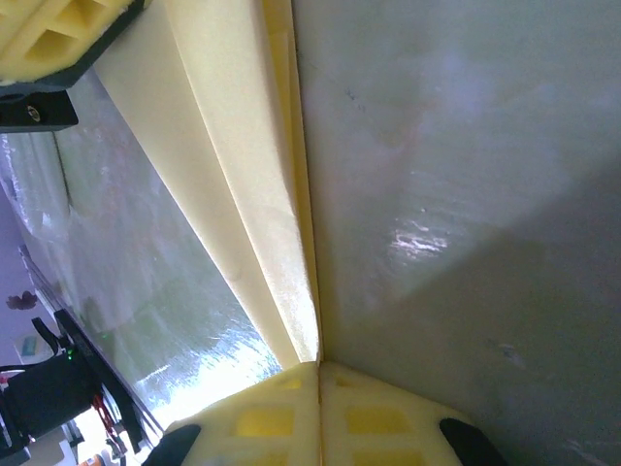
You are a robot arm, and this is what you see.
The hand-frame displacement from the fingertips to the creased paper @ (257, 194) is 1.4 centimeters left, 4.4 centimeters up and 1.3 centimeters forward.
